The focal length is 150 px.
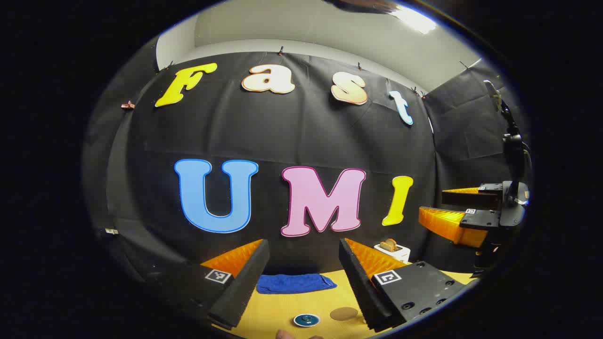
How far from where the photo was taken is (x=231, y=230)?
46.8cm

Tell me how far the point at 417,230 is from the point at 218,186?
1044 mm

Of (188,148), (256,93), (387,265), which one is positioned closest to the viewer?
(387,265)

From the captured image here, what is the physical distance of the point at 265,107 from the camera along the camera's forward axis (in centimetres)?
54.8

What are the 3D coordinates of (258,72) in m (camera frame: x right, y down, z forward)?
(-0.212, -0.555, 0.568)

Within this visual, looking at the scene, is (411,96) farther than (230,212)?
Yes

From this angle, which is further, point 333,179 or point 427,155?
point 427,155

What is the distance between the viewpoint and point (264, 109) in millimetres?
546

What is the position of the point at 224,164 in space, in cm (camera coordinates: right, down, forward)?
(-27.4, -2.6, 47.8)

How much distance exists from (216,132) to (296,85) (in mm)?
423

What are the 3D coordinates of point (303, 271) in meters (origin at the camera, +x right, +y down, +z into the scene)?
(0.007, 0.533, 0.552)

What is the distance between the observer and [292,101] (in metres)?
0.573

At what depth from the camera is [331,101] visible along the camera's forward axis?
60.5cm

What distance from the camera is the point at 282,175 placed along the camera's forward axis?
0.536 metres

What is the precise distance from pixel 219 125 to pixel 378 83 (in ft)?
3.016

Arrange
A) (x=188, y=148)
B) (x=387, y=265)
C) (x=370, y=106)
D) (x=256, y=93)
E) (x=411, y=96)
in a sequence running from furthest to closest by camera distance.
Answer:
1. (x=411, y=96)
2. (x=370, y=106)
3. (x=256, y=93)
4. (x=188, y=148)
5. (x=387, y=265)

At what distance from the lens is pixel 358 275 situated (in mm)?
70

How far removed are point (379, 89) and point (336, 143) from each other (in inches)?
21.55

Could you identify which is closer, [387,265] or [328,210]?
[387,265]

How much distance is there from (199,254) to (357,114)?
1.010 metres

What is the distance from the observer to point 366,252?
10.2 centimetres

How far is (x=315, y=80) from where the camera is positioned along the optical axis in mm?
613

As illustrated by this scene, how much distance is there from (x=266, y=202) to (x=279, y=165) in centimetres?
15.8
